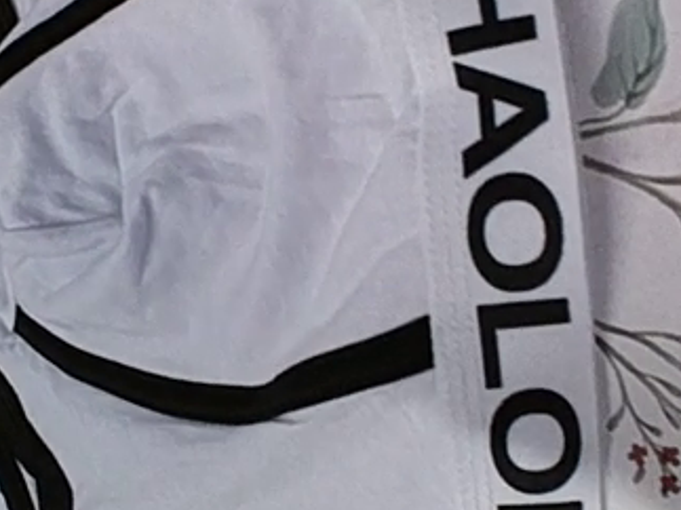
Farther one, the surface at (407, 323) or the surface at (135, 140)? surface at (135, 140)
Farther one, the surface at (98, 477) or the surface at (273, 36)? surface at (98, 477)
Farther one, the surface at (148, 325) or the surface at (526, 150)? surface at (148, 325)
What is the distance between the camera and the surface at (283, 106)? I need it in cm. 16.3
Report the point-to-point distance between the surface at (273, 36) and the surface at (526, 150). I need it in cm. 6.7
